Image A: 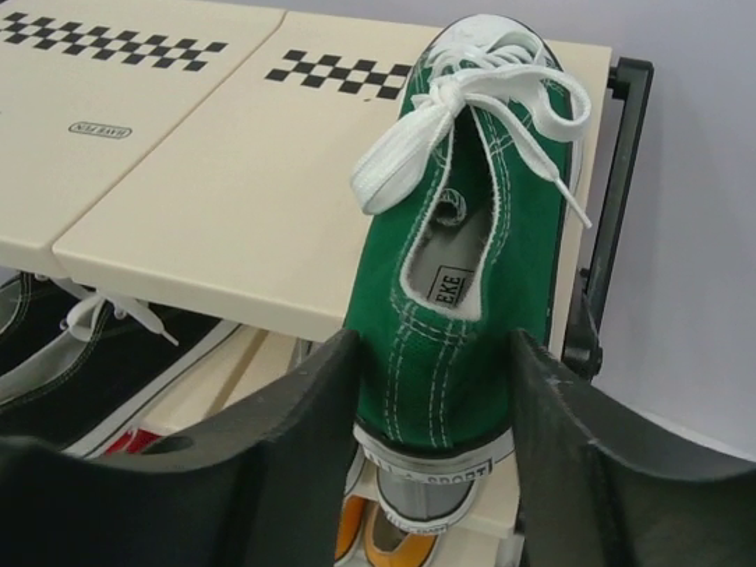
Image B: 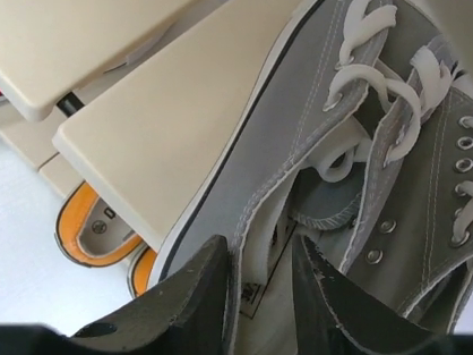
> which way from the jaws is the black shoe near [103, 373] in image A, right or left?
Left.
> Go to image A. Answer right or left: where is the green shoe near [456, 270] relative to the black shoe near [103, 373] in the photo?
Right.
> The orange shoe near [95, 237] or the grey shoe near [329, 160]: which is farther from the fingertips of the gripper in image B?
The orange shoe.
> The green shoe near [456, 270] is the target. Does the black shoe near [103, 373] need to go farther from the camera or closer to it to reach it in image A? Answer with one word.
Closer.
